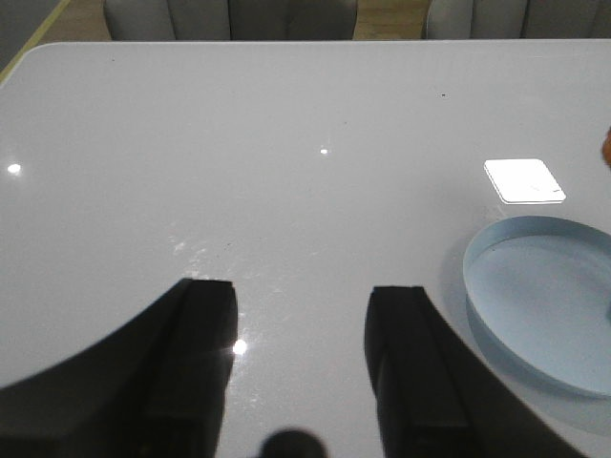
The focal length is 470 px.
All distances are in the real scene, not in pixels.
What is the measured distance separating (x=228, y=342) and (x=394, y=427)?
39mm

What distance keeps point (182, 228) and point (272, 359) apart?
0.561ft

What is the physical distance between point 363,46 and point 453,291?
499mm

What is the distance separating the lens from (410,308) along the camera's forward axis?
103 millimetres

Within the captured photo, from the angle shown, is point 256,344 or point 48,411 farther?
point 256,344

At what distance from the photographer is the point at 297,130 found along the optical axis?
60.0cm

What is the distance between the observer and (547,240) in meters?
0.465

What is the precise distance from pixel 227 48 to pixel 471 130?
1.344 feet

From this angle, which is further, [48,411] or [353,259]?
[353,259]

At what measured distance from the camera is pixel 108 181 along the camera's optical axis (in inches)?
20.46

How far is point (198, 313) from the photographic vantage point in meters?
0.100

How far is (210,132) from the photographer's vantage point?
23.36 inches

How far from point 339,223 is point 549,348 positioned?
21.3 centimetres

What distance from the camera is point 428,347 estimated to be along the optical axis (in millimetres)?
90

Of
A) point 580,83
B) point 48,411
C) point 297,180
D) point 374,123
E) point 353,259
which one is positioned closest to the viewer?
point 48,411

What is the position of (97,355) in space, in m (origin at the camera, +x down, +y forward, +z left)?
(0.025, 0.080, 0.035)

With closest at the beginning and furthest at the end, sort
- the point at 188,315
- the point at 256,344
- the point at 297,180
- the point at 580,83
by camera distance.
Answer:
the point at 188,315 → the point at 256,344 → the point at 297,180 → the point at 580,83

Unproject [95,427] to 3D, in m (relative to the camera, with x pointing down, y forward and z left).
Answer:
(0.030, 0.064, 0.029)

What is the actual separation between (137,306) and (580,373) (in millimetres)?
360

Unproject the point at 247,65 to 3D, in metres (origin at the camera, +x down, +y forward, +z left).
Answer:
(-0.221, 0.727, 0.091)

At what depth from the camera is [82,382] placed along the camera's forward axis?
0.235 feet

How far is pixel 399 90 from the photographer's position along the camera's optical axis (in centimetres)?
67.9

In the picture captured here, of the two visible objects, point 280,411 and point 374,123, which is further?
point 374,123
